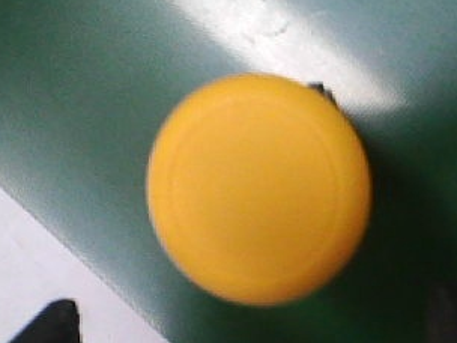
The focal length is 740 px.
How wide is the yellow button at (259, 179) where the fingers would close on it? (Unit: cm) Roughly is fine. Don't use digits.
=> four centimetres
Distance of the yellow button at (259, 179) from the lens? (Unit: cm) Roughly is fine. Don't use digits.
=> twelve centimetres
